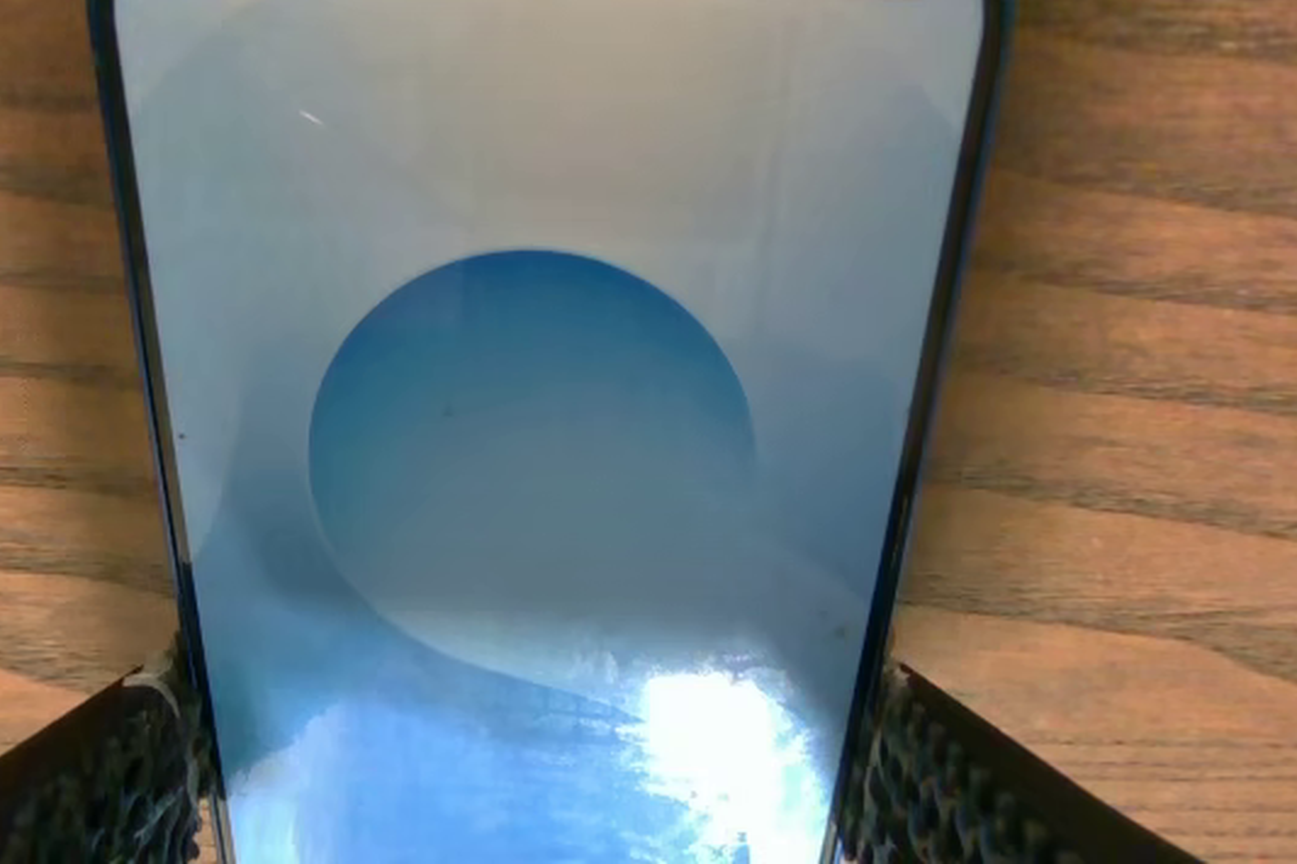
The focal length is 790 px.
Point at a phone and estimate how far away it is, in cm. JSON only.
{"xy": [546, 227], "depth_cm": 7.3}
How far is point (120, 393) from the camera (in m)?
0.084
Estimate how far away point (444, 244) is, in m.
0.073
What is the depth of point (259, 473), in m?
0.082
